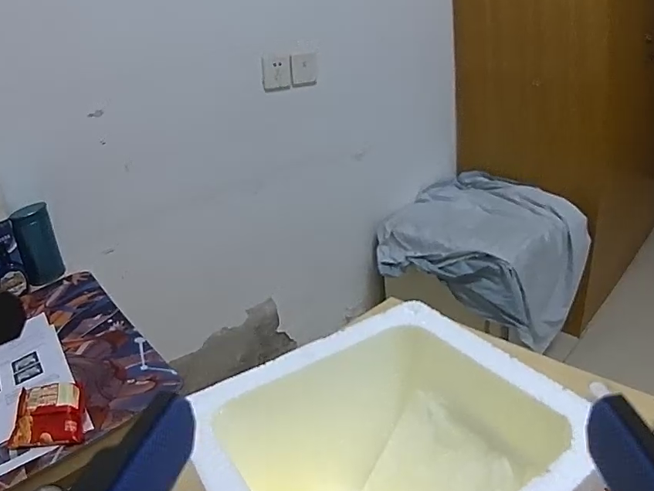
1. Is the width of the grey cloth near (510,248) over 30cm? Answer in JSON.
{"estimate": true}
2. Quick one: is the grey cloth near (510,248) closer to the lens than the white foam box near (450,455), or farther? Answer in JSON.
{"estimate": "farther"}
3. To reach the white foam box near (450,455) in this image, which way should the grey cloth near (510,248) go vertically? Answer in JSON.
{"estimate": "down"}
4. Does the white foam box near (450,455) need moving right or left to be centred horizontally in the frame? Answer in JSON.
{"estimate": "left"}
